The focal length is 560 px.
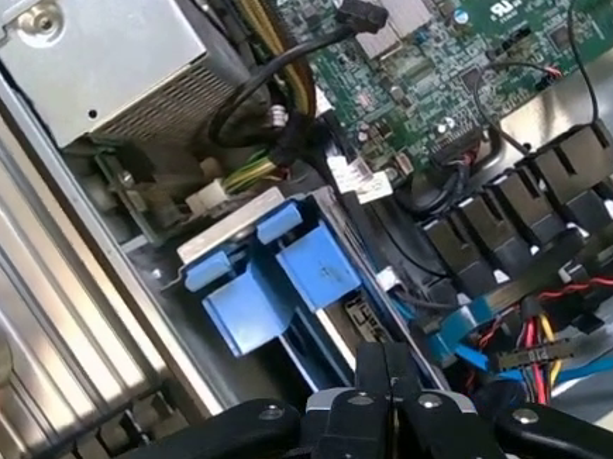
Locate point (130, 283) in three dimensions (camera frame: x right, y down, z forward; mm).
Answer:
(-62, 19, 201)

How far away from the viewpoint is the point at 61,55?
0.640 ft

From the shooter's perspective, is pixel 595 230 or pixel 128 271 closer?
pixel 128 271

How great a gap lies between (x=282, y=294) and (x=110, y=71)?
0.350ft

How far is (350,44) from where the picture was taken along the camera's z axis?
33.2cm

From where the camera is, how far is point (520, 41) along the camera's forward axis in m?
0.325

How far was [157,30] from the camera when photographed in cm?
19.2

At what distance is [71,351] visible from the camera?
0.388 m

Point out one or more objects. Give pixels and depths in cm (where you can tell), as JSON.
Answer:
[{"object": "loose wires", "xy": [531, 359]}, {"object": "power supply", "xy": [86, 31], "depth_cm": 19.3}, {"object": "disk", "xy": [248, 311], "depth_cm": 21.0}]

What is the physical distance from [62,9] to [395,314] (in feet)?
0.538

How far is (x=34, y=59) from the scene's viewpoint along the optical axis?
0.642ft

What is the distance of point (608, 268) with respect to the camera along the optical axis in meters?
0.251

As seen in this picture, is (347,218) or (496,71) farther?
(496,71)

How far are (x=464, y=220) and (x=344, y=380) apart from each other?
9.4cm

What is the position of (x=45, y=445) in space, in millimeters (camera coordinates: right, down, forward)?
(-177, 147, 392)

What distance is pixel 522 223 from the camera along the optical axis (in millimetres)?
261

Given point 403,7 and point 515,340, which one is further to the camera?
point 403,7

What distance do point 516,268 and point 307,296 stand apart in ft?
0.367
